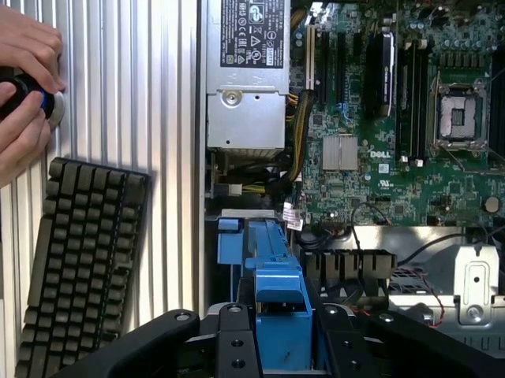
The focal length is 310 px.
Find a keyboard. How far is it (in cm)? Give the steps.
Location: (80, 259)
Opposite edges: (33, 266), (129, 283)
Size in pixels = √((129 - 33)² + (283 - 266)²) = 97 px
Real size ≈ 12.1 cm
Depth = focal length × real size / size in pixels = 310 × 12.1 / 97 = 38.7 cm
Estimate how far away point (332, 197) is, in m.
0.405
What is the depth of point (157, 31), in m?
0.413
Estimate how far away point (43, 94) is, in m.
0.378
